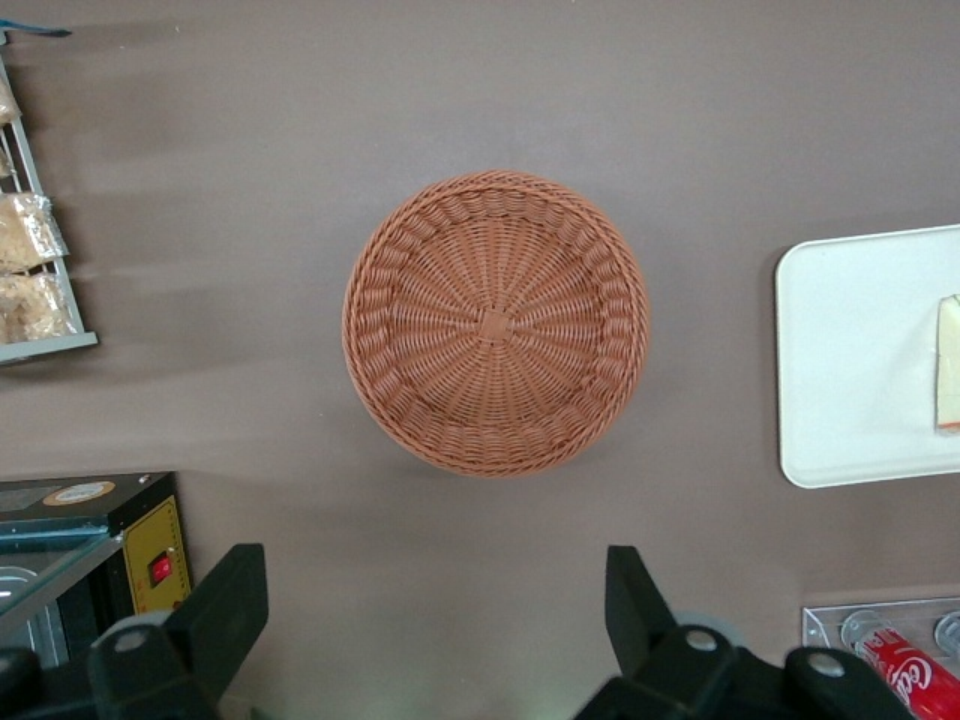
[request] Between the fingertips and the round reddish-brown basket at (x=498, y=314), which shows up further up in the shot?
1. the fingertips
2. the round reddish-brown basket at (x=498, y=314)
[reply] 2
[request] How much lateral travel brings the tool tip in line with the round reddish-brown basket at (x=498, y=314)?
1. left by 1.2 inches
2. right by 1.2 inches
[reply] 2
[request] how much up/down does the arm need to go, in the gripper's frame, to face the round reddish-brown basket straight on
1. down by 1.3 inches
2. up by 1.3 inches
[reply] 2
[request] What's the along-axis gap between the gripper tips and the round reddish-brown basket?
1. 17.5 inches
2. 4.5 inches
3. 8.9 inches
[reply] 1
